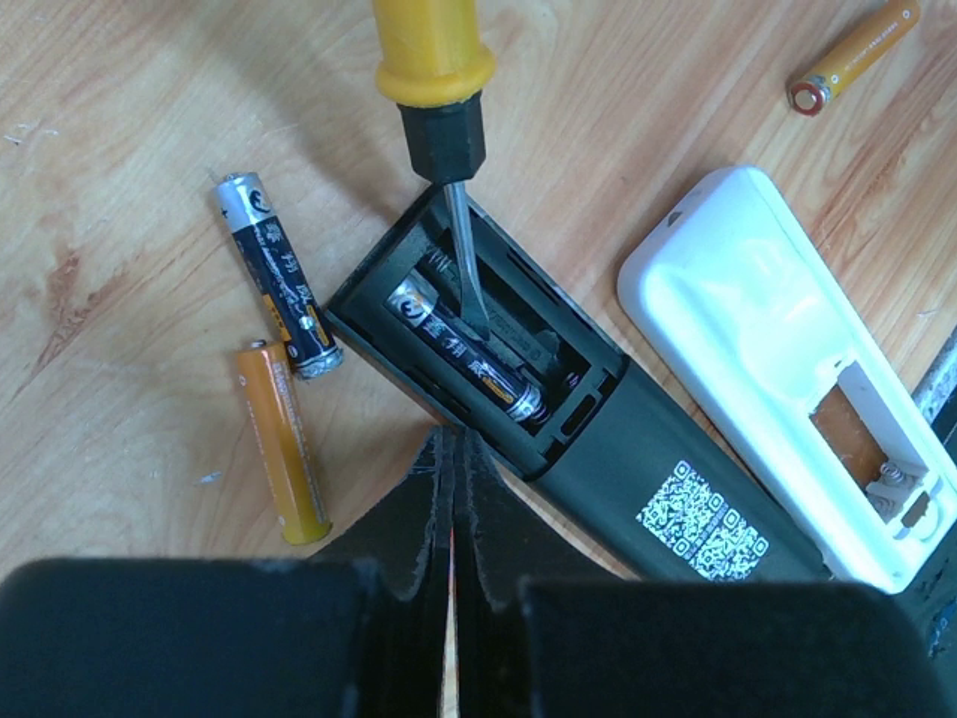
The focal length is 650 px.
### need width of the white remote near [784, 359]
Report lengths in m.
0.05

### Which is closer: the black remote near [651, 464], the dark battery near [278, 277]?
dark battery

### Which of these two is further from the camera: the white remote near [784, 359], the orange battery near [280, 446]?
white remote

